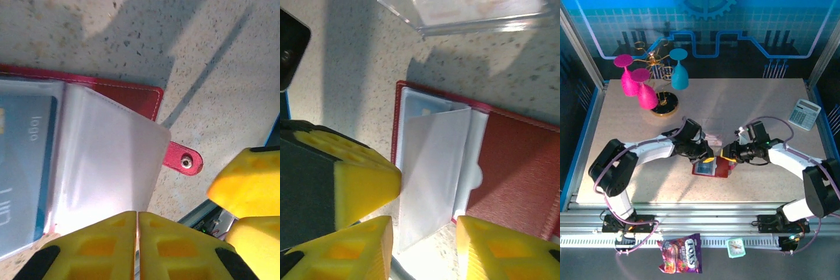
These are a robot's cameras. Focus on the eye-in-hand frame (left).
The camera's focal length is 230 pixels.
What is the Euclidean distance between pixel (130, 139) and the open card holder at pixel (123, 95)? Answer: 5.6 centimeters
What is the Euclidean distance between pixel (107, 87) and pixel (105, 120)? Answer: 3.6 centimeters
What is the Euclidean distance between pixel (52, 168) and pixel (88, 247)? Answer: 6.1 centimeters
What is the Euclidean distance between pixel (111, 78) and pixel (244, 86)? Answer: 22.0 centimeters
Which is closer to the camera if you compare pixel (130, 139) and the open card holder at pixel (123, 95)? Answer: pixel (130, 139)
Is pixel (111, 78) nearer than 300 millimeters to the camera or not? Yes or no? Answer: yes
